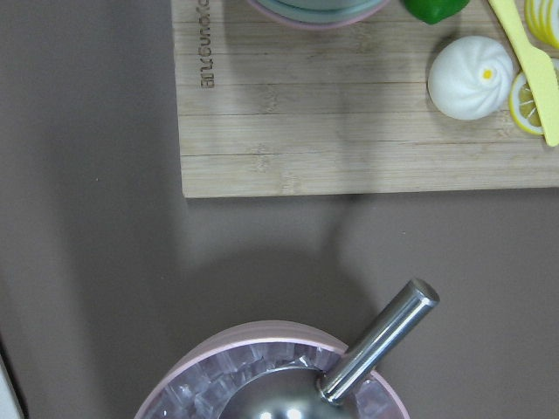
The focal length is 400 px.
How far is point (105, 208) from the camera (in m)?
0.329
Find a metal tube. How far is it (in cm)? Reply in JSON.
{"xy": [414, 301], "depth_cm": 21.9}
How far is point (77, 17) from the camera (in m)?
0.305
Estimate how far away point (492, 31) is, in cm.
31.1
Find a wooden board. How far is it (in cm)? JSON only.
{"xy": [307, 113], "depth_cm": 31.3}
